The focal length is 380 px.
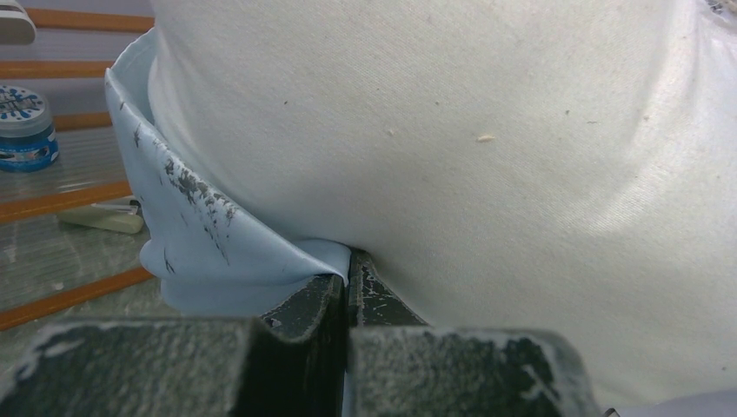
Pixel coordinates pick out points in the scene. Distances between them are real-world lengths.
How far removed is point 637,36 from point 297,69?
0.389ft

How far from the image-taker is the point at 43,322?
17.91 inches

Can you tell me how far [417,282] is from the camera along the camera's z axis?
0.437 ft

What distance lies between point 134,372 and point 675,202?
15.9 cm

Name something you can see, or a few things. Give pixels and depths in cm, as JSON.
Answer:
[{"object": "pillow", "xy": [486, 130], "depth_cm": 11.9}, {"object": "blue-lidded jar", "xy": [26, 130], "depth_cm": 38.1}]

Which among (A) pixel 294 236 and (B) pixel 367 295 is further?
(A) pixel 294 236

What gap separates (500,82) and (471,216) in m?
0.043

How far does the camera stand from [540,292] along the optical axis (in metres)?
0.130

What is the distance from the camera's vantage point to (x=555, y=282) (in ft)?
0.421

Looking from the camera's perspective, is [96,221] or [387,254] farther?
[96,221]

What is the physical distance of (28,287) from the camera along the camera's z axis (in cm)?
47.2

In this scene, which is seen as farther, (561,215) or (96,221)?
(96,221)

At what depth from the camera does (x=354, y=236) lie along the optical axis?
130 mm

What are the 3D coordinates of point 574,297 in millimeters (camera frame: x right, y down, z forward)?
(72, 30, 129)

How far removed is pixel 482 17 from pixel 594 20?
0.043 meters

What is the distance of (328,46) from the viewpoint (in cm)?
11.4

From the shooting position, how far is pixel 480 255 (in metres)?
0.127

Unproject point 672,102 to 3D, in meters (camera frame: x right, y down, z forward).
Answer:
(0.108, -0.038, 0.132)
